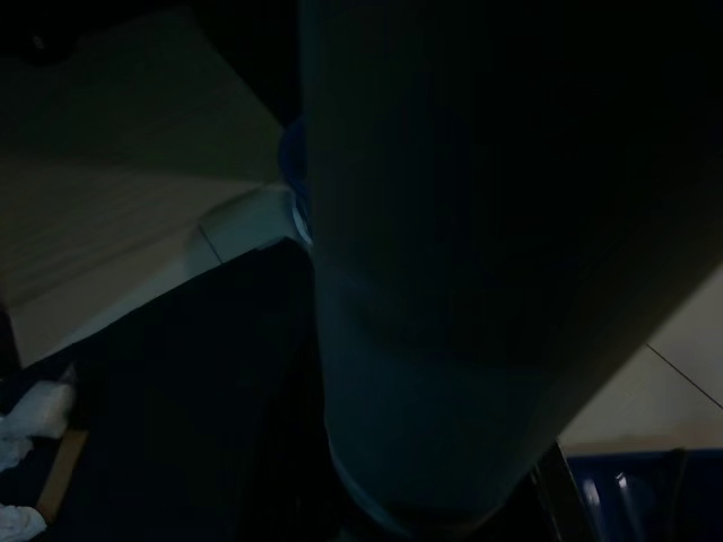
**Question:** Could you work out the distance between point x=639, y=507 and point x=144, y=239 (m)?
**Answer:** 1.063 meters

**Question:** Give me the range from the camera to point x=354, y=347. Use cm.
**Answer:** 6.5 centimeters

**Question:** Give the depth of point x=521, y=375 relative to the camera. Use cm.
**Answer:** 6.3 centimeters

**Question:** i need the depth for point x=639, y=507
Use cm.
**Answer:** 71.2 centimeters

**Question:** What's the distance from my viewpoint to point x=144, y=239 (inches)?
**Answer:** 39.5 inches

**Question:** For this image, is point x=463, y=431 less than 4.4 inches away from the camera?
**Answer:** yes

